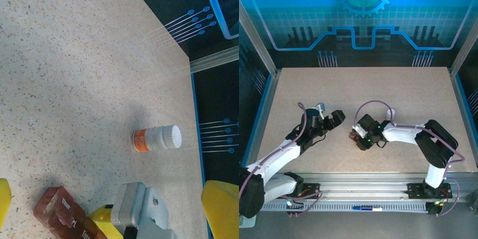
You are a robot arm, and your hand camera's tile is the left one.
Compared with the jaws, the small white bottle at column 157, row 138 is off to the right.
The side offset from the fingertips to the containers at column 58, row 211 works out to 5.1cm to the left.
